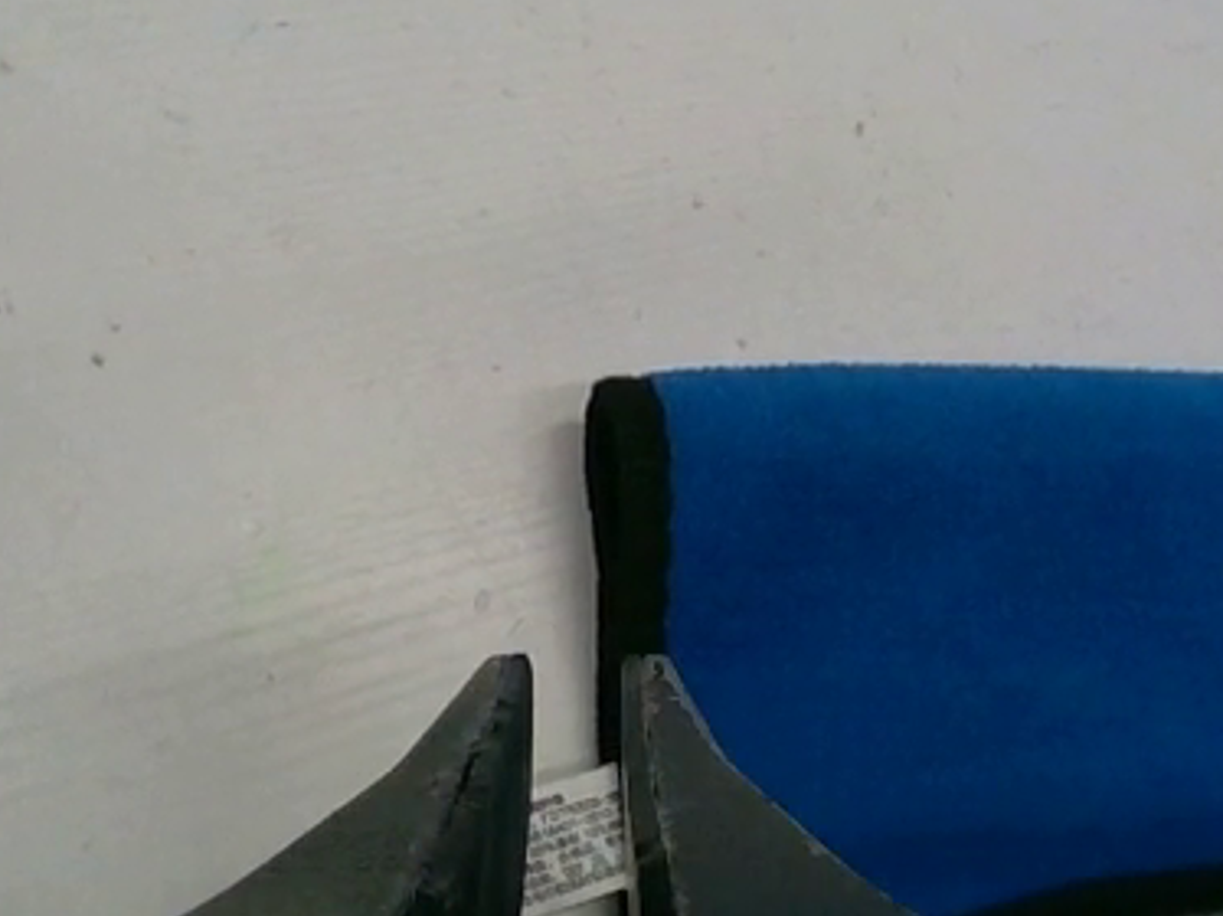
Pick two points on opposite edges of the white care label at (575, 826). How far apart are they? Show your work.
Physical span ≈ 2.1 cm
Edge pixels: (575, 776), (575, 904)
Apparent span = 904 − 776 = 128 px
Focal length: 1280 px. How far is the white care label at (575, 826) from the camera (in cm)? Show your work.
Distance from the camera = focal length × physical span ÷ apparent span = 1280 × 2.1 ÷ 128 = 21.0 cm
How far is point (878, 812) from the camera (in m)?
0.234
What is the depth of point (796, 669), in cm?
23.5
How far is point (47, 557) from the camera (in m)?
0.207
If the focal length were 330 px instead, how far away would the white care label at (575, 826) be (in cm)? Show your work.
Distance from the camera = focal length × physical span ÷ apparent span = 330 × 2.1 ÷ 128 = 5.4 cm
